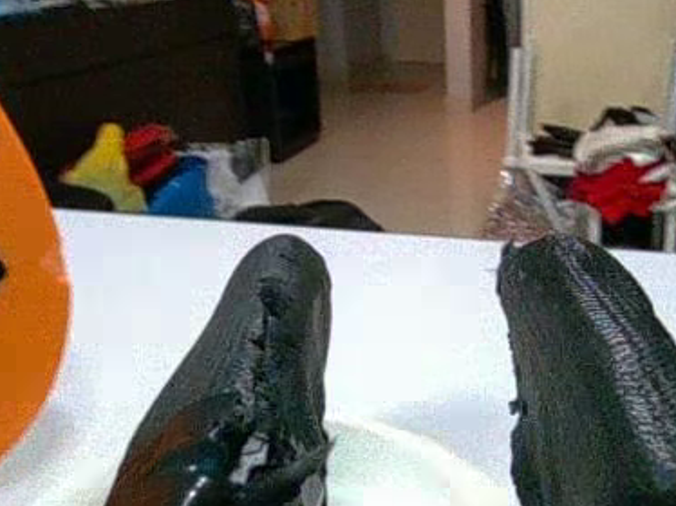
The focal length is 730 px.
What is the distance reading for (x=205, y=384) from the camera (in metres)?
0.069

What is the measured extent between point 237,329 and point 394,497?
22.1 cm

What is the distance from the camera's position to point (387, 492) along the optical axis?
11.00 inches

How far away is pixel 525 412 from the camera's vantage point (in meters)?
0.091

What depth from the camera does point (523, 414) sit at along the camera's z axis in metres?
0.092

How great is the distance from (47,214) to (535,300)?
23.0 cm

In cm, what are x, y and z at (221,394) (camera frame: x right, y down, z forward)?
(-1.0, 1.3, 6.7)

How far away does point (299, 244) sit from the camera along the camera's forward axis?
100 mm

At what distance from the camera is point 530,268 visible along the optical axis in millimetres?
90

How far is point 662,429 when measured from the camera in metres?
0.062

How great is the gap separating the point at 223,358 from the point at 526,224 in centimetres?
177.1

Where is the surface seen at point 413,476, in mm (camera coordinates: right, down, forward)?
(28, 83, 282)

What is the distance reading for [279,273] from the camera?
0.089 m

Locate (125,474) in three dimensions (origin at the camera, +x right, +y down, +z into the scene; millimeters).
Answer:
(-18, 19, 66)

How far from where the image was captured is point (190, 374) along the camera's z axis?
7.2cm
